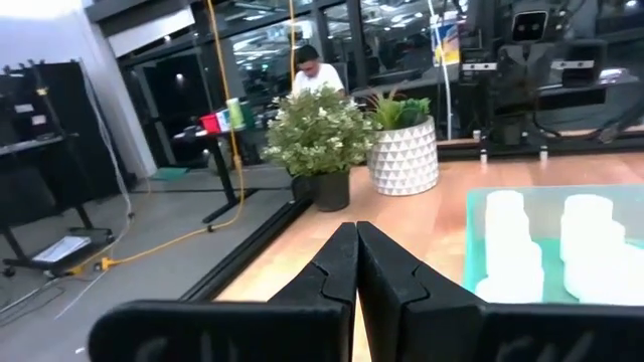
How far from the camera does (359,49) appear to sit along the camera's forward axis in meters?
1.168

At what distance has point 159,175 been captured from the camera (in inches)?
195.08

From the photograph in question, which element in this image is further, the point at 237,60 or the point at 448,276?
the point at 237,60

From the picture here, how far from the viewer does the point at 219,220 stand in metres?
3.093

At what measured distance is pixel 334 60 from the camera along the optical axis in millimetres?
3733

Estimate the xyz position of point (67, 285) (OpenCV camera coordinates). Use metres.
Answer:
(-1.942, 0.763, 2.433)

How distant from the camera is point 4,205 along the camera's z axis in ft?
10.095

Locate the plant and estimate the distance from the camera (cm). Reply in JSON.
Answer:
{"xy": [317, 131], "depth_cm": 51.4}

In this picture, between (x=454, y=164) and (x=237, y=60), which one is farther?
(x=237, y=60)

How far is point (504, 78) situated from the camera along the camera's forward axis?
1.662ft

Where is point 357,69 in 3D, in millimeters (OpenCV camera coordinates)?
(122, -422, 1199)

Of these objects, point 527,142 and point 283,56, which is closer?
point 527,142

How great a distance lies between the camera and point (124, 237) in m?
3.109

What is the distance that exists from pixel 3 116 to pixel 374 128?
13.029 feet

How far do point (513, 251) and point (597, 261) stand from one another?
64 mm

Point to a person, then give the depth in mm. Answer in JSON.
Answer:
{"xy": [317, 70], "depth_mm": 3136}

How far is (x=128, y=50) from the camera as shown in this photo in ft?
14.335

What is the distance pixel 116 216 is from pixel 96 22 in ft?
8.525

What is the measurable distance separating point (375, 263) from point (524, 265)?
25.3 cm
